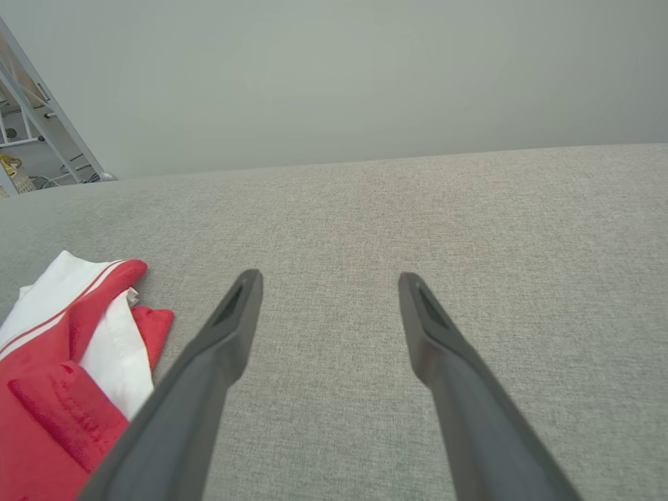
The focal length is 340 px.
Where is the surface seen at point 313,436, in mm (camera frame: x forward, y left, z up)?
(179, 11, -98)

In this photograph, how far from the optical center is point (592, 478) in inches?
5.94

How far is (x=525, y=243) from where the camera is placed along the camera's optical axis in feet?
0.837

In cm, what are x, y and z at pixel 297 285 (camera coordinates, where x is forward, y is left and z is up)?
(25.2, 2.7, -2.6)

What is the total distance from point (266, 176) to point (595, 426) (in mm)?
361

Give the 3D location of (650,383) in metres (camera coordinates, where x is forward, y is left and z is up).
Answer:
(0.175, -0.161, -0.068)

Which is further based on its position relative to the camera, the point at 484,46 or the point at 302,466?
the point at 484,46

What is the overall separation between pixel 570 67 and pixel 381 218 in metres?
0.394

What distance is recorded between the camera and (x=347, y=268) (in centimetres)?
25.8

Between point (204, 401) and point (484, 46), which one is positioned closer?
point (204, 401)

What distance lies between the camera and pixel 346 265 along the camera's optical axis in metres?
0.261

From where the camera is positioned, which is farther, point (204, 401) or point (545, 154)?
point (545, 154)

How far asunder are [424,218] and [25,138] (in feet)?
9.005

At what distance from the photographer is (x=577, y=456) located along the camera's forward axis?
15.7cm

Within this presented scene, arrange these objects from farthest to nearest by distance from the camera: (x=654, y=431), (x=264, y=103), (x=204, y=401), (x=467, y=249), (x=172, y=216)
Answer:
(x=264, y=103), (x=172, y=216), (x=467, y=249), (x=654, y=431), (x=204, y=401)

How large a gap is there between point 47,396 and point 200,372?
0.498ft

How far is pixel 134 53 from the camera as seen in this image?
553 mm

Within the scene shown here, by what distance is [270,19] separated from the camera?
485 mm

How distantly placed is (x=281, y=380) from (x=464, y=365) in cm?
15.0

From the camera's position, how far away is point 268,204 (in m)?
0.342

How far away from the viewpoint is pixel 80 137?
713 mm

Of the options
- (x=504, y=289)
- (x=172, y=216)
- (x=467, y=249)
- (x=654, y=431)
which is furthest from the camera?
(x=172, y=216)

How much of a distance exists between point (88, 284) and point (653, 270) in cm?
39.6
